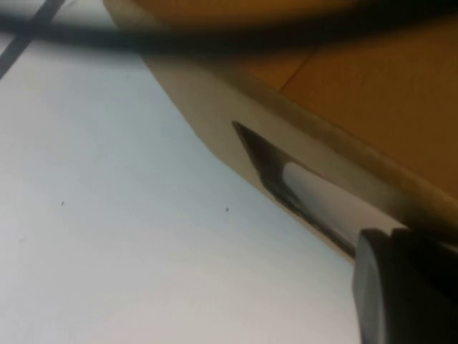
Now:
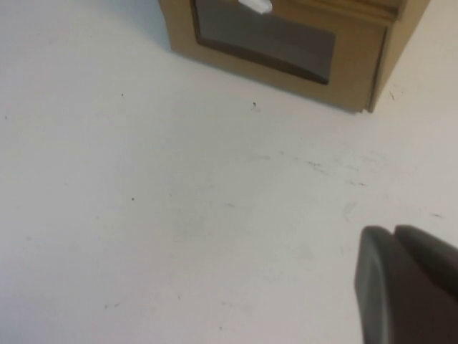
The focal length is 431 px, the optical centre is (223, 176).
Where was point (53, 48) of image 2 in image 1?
[144, 110]
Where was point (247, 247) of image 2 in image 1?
out of view
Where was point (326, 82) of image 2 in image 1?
out of view
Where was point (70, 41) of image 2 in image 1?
[167, 105]
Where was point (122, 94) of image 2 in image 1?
[225, 206]
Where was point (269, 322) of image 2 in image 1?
out of view
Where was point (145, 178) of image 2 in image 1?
out of view
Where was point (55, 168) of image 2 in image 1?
[116, 308]
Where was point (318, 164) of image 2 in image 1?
out of view
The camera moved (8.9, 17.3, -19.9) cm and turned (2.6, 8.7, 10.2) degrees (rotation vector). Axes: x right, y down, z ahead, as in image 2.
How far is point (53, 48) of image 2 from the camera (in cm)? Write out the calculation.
Same point in image 1: (144, 110)
Lens distortion: small
Corrected for the turn = (144, 110) rotated by (-2.6, -8.7, -10.2) degrees = (66, 149)
Parallax in y = 149 - 48 = 101 px
Pixels from centre = 149 - 176 = -27 px
Depth = (focal length * move down - pixels from centre * move ahead) / parallax = (431 * 17.3 - (-27) * (-19.9)) / 101 = (7456.3 - 537.3) / 101 = 6919 / 101 = 68.5 cm
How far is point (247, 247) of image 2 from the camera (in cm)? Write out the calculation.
Same point in image 1: out of view, so can't triangulate
Depth ≈ 49.1 cm
